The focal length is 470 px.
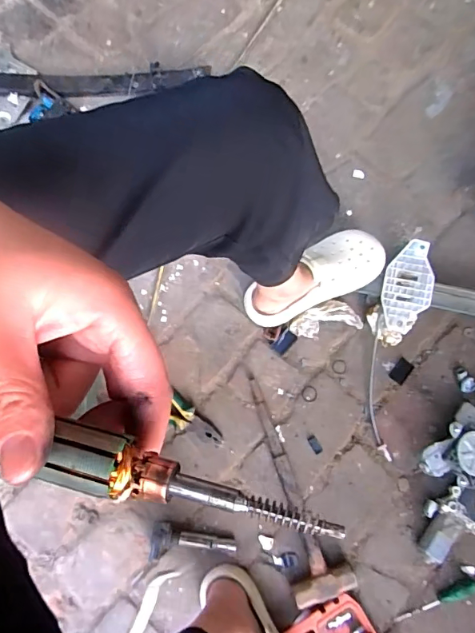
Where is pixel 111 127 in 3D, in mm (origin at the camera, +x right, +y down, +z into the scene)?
(-109, -163, 405)

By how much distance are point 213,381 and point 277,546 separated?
293 mm

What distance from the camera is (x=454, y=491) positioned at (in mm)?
781

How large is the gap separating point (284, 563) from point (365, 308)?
45.2 cm

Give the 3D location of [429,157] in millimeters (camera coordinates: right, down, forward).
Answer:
(373, -308, 909)

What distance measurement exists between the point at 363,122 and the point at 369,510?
0.730 metres

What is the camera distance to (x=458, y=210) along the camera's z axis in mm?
894

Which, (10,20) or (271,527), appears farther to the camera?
(10,20)

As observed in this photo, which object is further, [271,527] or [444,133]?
[444,133]

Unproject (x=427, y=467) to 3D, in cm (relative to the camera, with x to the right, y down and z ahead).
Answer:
(31.1, 24.8, 76.8)

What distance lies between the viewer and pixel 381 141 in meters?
0.918

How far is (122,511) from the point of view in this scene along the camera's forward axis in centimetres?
78.6

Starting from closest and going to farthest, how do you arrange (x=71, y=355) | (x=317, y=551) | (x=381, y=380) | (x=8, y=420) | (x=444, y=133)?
(x=8, y=420) → (x=71, y=355) → (x=317, y=551) → (x=381, y=380) → (x=444, y=133)

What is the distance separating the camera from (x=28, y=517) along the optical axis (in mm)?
781

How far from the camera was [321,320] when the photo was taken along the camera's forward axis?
0.832m

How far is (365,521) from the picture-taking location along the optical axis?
2.596ft

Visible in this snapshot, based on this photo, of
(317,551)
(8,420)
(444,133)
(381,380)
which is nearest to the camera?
(8,420)

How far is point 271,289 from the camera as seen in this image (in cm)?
72.5

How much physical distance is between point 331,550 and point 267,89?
0.720 metres

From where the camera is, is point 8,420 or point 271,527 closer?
point 8,420

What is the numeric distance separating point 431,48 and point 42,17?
80.4 cm

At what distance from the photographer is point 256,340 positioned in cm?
84.3

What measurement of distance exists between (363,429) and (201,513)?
31.0 centimetres
